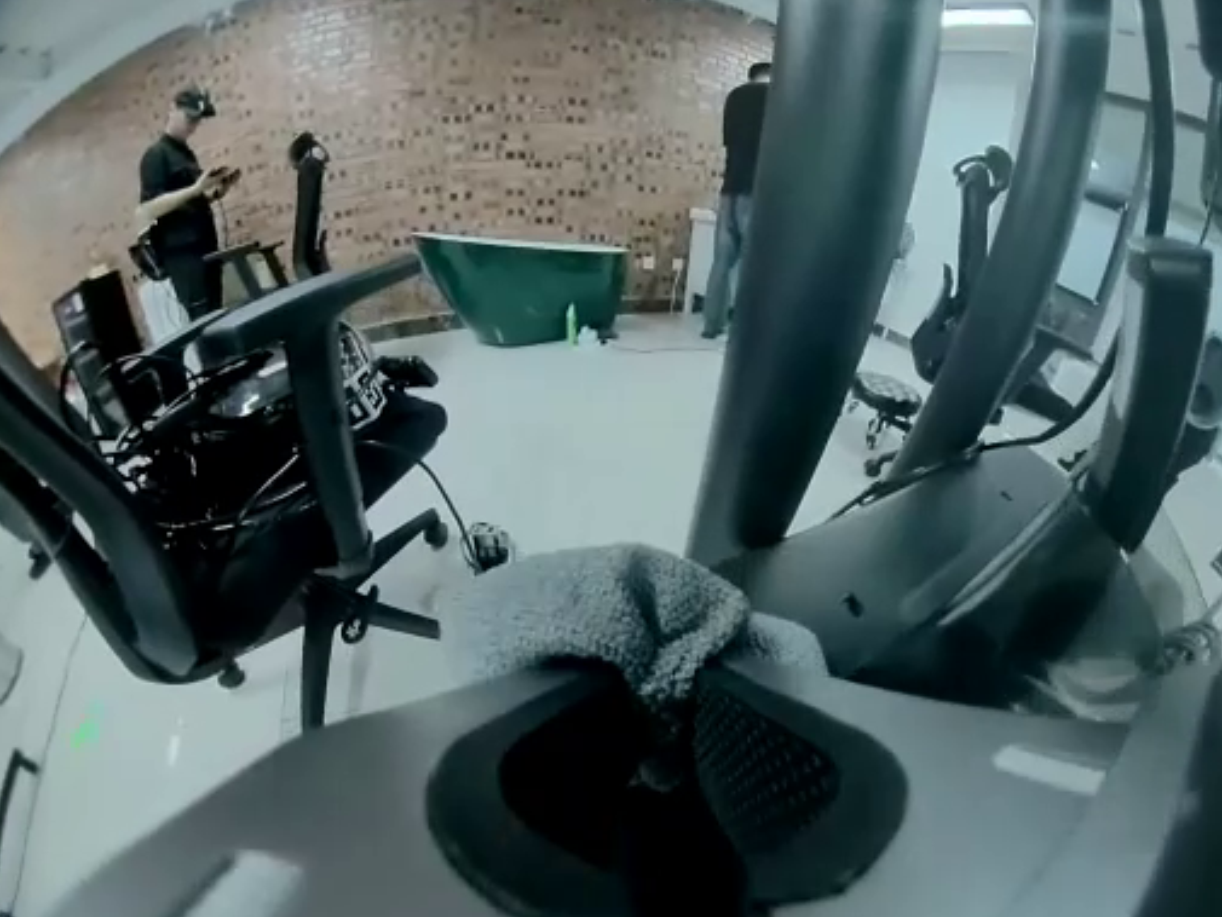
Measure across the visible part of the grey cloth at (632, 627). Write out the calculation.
Real span ≈ 4.0 cm
Endpoints: (624, 682), (645, 545)
Span in pixels = sqrt((645 - 624)^2 + (682 - 545)^2) = 139 px
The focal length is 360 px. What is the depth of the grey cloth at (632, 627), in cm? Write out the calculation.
Depth = focal length * real span / span in pixels = 360 * 4.0 / 139 = 10.4 cm
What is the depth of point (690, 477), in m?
1.231
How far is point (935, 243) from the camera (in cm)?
212.1
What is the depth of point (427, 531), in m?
0.827
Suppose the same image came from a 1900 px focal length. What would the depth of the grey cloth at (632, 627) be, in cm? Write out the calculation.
Depth = focal length * real span / span in pixels = 1900 * 4.0 / 139 = 54.7 cm
